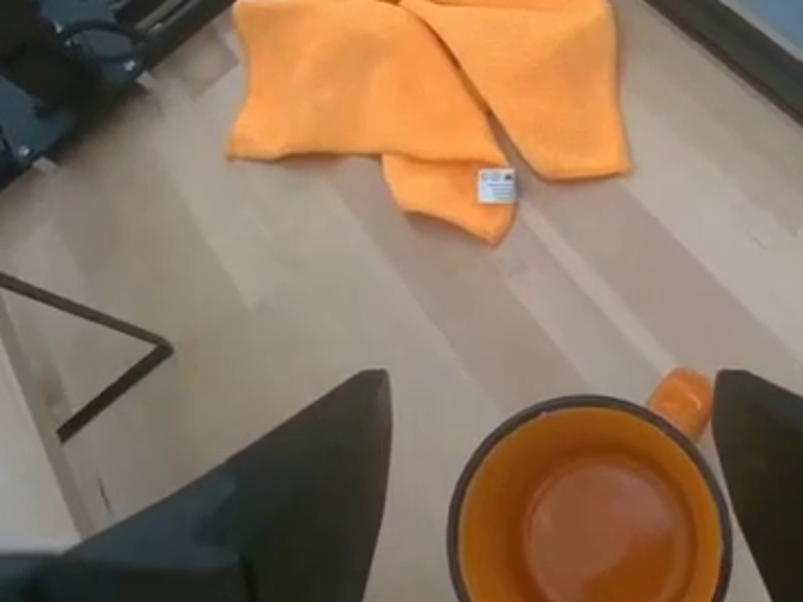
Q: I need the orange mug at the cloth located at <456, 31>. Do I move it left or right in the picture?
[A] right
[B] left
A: B
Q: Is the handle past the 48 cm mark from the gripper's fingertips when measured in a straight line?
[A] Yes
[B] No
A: B
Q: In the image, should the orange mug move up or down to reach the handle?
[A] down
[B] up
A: B
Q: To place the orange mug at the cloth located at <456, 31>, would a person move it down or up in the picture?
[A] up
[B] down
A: A
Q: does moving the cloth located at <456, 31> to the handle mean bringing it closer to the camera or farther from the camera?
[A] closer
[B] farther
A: A
